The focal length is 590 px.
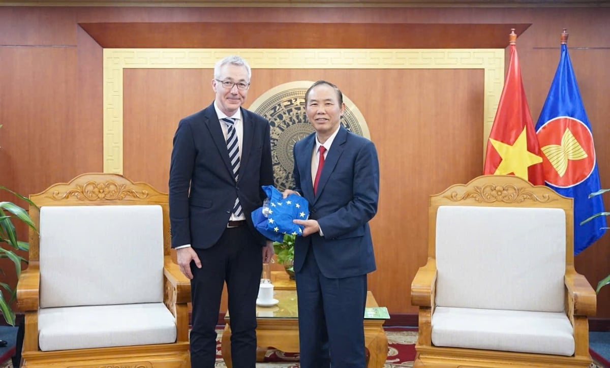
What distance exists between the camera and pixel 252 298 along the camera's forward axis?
237 centimetres

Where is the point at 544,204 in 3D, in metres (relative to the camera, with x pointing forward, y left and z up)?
(2.83, -1.14, -0.10)

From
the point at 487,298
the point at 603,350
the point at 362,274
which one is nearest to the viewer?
the point at 362,274

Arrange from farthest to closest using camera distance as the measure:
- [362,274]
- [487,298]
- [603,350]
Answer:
[603,350]
[487,298]
[362,274]

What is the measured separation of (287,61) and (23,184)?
2000mm

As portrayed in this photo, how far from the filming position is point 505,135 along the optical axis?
374cm

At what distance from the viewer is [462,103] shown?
4.13 m

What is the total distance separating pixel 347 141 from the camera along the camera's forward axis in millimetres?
2234

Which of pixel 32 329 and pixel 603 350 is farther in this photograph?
pixel 603 350

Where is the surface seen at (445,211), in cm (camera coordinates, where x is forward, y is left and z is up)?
(286, -68, -13)

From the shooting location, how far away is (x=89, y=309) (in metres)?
2.62

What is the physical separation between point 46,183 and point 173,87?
1086 mm

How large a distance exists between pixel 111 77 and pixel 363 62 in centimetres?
175

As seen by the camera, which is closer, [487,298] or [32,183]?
[487,298]

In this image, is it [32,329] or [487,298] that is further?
[487,298]

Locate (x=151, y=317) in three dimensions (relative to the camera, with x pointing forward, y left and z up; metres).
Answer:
(2.49, 0.65, -0.56)

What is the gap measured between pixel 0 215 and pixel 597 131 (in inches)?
145

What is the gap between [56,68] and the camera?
4023 millimetres

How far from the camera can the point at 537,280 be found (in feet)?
8.93

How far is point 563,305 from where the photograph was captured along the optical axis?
270 cm

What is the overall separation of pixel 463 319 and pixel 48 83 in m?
3.13

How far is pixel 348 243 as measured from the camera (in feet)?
7.23

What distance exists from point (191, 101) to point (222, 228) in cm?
212
